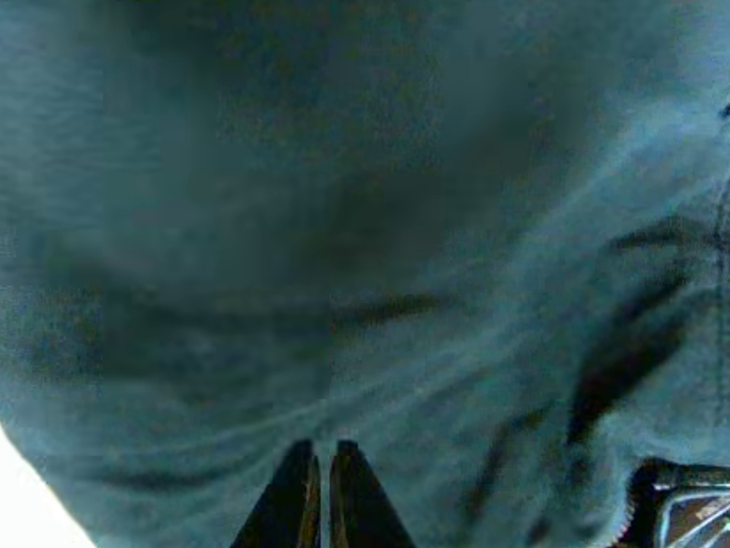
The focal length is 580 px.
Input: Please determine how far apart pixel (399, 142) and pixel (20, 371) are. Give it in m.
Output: Just about 0.082 m.
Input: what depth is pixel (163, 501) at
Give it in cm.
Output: I'd estimate 12.0 cm.
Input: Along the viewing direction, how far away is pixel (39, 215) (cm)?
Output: 8.7 cm, roughly.
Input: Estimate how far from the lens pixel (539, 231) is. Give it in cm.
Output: 14.5 cm, roughly.
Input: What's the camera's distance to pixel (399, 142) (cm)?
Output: That's 11.2 cm.
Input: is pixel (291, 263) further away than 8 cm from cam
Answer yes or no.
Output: yes
